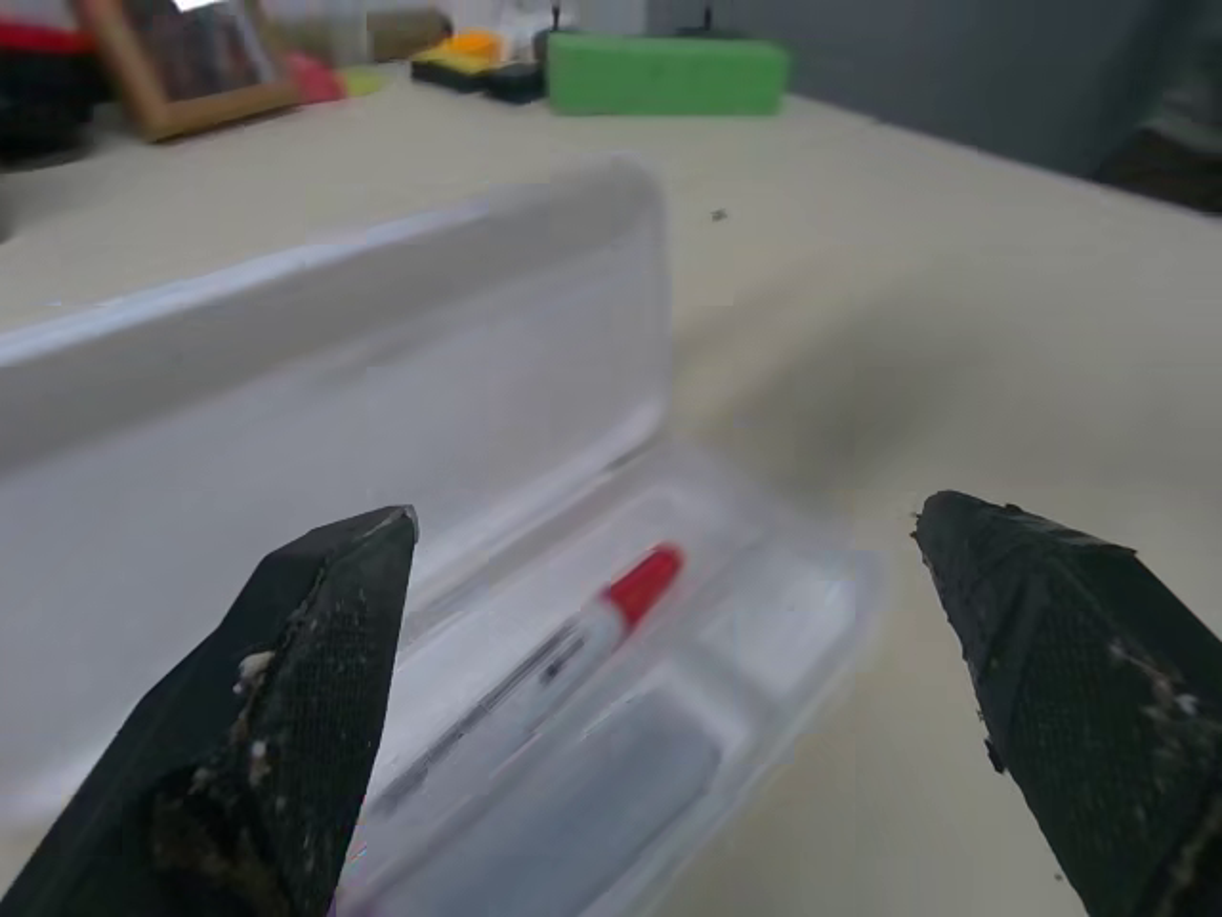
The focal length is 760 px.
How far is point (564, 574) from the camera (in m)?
0.227
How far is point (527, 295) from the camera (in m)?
0.190
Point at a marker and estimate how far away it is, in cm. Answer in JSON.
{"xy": [447, 774], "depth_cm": 17.6}
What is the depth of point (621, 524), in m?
0.245
